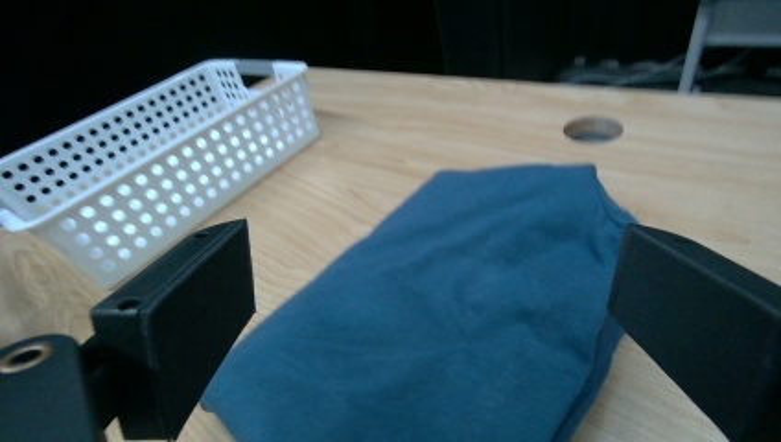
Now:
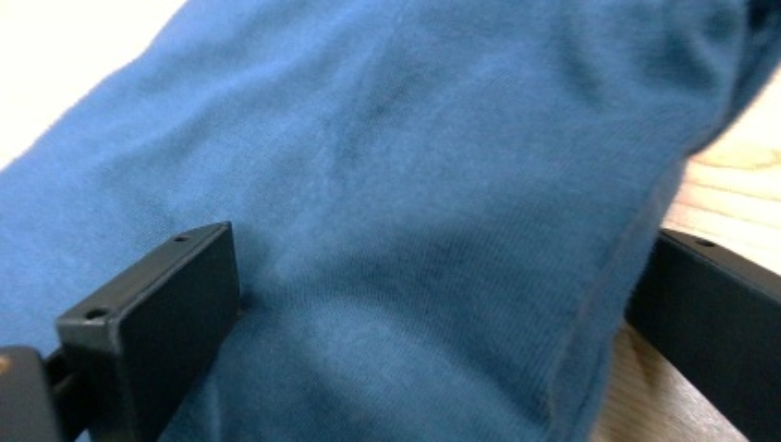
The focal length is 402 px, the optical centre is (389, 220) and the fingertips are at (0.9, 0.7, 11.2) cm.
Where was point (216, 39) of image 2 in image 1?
[434, 224]
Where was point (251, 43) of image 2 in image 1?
[451, 226]
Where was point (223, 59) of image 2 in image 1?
[437, 231]
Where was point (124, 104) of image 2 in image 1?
[385, 247]
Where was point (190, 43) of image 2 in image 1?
[421, 224]
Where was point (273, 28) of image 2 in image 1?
[461, 220]
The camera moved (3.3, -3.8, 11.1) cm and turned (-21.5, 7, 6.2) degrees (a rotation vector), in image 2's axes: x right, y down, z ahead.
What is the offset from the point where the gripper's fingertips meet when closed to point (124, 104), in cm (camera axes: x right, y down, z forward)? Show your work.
Match in image 1: (385, 247)
Lens distortion: small
Corrected for the turn = (385, 247) rotated by (21.5, -7, -6.2) degrees = (328, 95)
Disparity in x = 328 - 124 = 204 px
Pixels from centre = 328 - 389 = -61 px
Depth = (focal length * move right - pixels from centre * move ahead) / disparity = (402 * 3.3 - (-61) * 11.1) / 204 = (1326.6 - (-677.1)) / 204 = 2003.7 / 204 = 9.8 cm
Right of the camera = (x - centre x) * depth / focal length = (124 - 389) * 9.8 / 402 = -6.5 cm
Down from the camera = (y - centre y) * depth / focal length = (104 - 220) * 9.8 / 402 = -2.8 cm
From the fingertips = (right, down, depth) - fingertips = (-6.5, -2.8, 9.8) - (0.9, 0.7, 11.2) = (-7.4, -3.5, -1.4) cm
Would closing now pinch that exact spot? no
